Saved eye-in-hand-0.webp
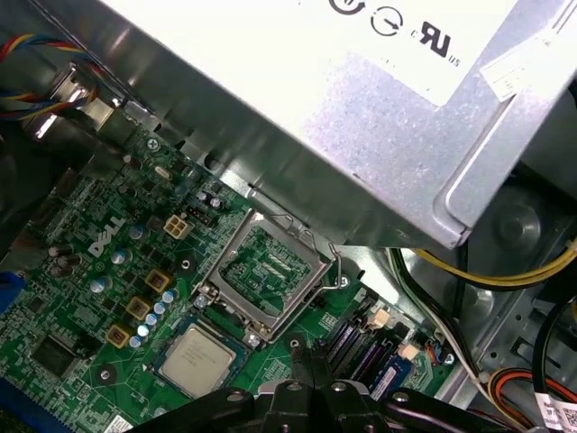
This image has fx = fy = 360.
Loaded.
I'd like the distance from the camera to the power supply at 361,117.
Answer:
2.4 inches
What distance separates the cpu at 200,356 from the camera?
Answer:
7.6 inches
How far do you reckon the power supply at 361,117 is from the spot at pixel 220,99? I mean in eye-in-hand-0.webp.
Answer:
1.1 inches
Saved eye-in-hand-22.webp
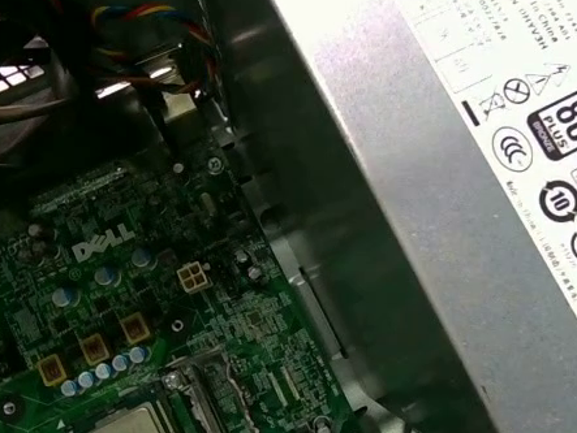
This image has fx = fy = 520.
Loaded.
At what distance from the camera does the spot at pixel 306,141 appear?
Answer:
4.3 inches
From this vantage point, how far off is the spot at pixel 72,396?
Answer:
7.8 inches
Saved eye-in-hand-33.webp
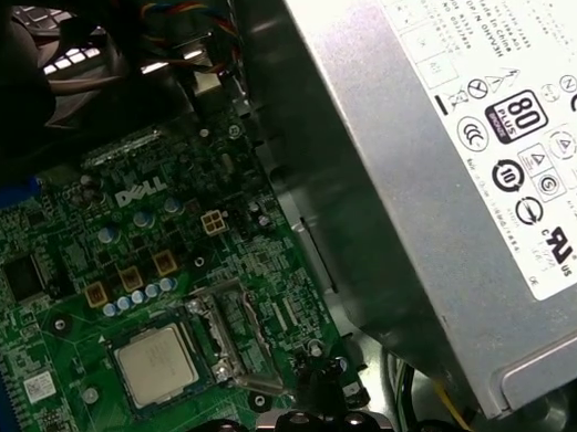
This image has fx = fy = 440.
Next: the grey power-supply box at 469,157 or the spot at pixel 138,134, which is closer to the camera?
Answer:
the grey power-supply box at 469,157
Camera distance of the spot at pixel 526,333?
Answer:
3.4 inches
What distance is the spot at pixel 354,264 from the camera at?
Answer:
6.0 inches
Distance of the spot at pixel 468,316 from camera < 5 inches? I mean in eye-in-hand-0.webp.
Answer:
nope
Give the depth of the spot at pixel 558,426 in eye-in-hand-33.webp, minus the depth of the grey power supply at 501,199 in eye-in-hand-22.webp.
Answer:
5.9 inches
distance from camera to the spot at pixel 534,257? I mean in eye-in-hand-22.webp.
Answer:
3.2 inches
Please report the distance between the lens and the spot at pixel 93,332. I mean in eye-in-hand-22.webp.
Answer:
8.3 inches
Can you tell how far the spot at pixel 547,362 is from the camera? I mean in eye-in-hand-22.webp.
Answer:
3.0 inches
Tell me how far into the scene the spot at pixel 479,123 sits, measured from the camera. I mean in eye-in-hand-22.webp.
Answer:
3.3 inches
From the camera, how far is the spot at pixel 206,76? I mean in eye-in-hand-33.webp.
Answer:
8.2 inches
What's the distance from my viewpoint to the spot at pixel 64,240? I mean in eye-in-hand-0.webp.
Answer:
7.9 inches
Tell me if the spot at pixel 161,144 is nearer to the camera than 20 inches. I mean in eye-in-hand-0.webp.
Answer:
yep
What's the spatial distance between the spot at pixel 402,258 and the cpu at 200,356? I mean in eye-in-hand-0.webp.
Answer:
4.8 inches
